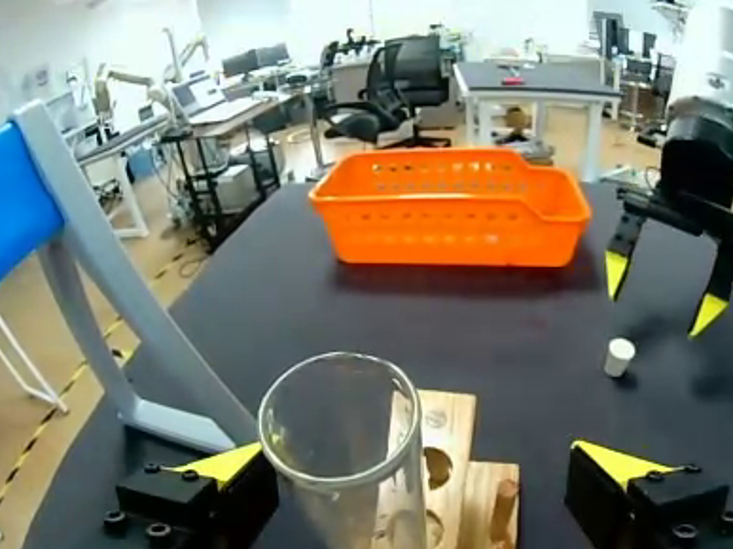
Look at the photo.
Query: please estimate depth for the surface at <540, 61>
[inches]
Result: 119.4 inches
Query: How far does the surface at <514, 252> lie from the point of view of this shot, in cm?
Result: 39.8 centimetres
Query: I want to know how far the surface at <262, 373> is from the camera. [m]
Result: 0.341 metres
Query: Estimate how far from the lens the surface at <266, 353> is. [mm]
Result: 362 millimetres
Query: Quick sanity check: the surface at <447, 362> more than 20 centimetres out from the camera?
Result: yes
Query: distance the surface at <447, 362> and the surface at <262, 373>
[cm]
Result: 16.2 centimetres
